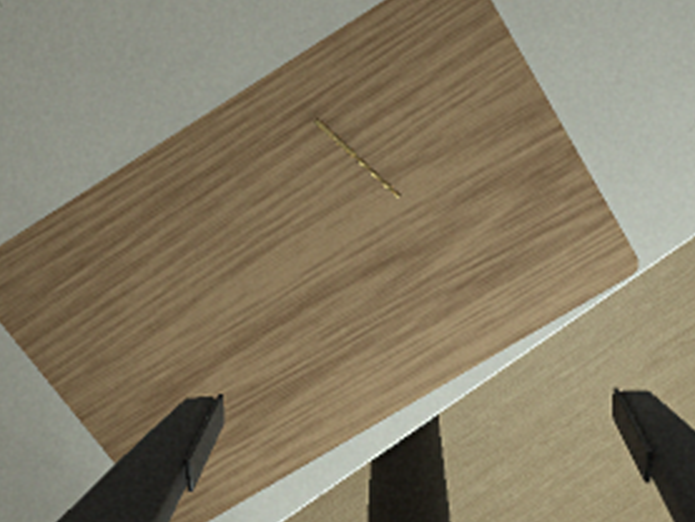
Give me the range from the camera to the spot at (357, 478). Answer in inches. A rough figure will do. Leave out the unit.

60

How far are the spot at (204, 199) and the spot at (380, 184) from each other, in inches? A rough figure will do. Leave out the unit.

4

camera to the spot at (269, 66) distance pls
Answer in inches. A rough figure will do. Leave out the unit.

17

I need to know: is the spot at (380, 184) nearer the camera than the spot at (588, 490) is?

Yes

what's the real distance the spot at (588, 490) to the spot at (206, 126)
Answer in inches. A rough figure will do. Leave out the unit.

51

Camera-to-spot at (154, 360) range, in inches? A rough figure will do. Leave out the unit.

19

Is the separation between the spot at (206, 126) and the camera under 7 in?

No

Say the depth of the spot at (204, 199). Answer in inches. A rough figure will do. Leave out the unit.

18

